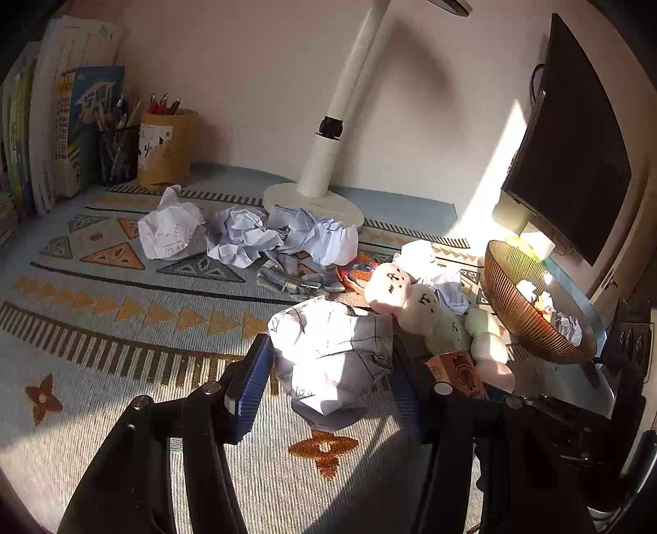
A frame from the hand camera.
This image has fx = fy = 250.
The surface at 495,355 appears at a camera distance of 8.0 inches.
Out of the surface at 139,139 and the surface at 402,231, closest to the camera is the surface at 139,139.
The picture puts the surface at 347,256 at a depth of 9.9 inches.
